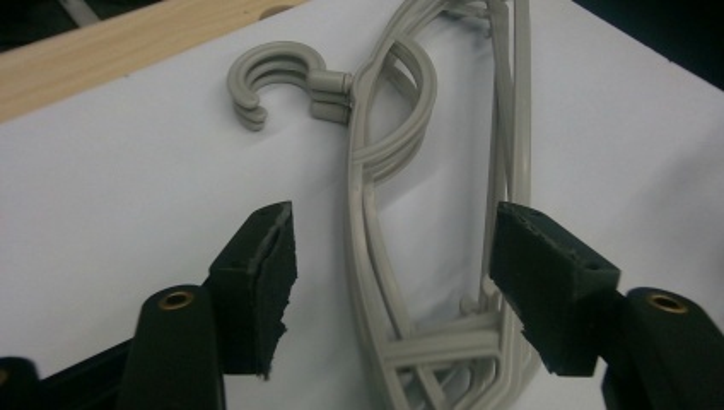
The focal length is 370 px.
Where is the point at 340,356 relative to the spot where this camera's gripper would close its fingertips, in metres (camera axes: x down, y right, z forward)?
(0.072, -0.021, 0.082)

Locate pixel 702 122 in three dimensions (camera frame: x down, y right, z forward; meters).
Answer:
(-0.070, 0.287, 0.311)

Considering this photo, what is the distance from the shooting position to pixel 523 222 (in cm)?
8.9

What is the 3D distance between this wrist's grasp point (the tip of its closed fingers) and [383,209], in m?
0.129

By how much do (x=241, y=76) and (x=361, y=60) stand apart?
4.09 inches

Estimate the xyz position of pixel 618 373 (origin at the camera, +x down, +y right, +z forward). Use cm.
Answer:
(3.0, 4.6, 6.6)

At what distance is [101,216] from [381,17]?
0.926 feet

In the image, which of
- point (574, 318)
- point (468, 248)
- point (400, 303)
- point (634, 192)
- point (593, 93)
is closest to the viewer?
point (574, 318)

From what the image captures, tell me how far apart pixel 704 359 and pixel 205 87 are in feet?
0.994

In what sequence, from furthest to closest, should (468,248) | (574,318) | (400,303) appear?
(468,248), (400,303), (574,318)

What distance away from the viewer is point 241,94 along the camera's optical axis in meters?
0.255

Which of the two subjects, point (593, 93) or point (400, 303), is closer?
point (400, 303)

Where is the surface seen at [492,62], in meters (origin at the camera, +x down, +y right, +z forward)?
(-0.128, 0.117, 0.330)

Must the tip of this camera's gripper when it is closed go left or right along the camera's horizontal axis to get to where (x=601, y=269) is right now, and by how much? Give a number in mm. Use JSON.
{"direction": "right", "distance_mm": 37}

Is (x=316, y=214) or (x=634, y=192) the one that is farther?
(x=634, y=192)

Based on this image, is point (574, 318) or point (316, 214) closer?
point (574, 318)

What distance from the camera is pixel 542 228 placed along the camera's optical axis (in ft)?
0.282

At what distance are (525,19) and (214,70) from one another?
0.912ft

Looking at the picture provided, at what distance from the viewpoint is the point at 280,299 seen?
0.085 metres

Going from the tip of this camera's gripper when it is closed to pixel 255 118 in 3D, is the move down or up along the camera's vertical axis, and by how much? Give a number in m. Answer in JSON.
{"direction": "up", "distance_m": 0.068}

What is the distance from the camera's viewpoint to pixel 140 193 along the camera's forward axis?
0.231m

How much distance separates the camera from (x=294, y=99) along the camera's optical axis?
0.928ft

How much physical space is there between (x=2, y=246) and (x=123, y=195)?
0.065 metres

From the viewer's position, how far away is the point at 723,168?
11.31 inches

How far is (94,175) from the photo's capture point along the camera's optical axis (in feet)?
0.770

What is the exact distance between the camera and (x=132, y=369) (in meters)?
0.052

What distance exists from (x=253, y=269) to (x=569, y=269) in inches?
2.44
